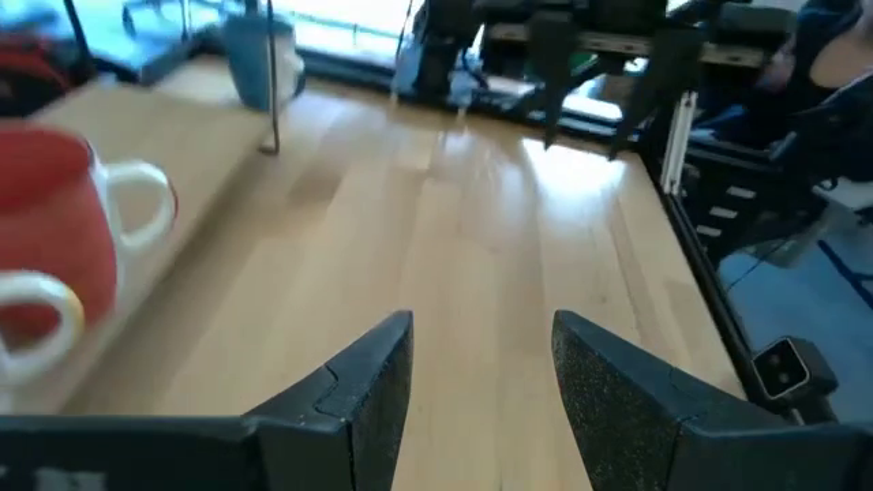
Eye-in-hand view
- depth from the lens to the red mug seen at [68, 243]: 22.8 cm
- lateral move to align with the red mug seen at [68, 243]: 20.5 cm to the left
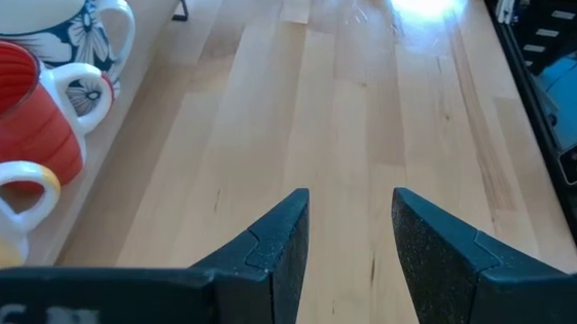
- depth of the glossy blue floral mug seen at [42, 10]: 26.2 cm
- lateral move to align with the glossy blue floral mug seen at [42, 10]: 23.0 cm to the left
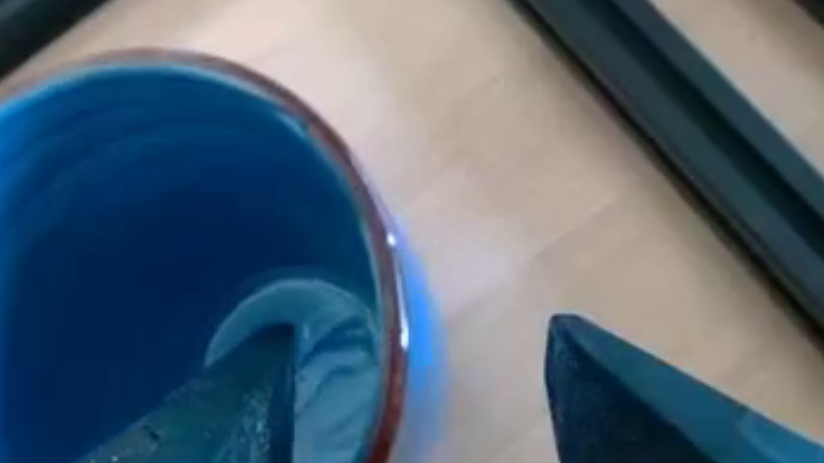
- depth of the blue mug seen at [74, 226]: 14.3 cm
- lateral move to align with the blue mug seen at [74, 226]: 6.2 cm to the left
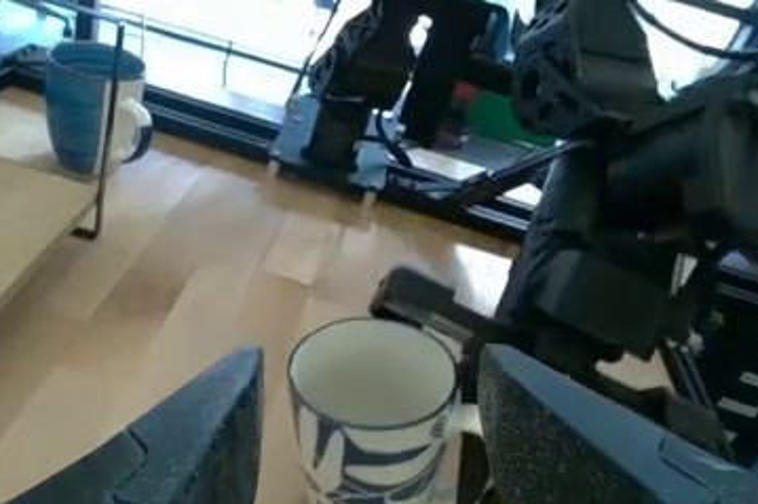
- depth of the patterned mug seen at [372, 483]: 32.9 cm
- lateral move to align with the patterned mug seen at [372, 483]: 2.1 cm to the right
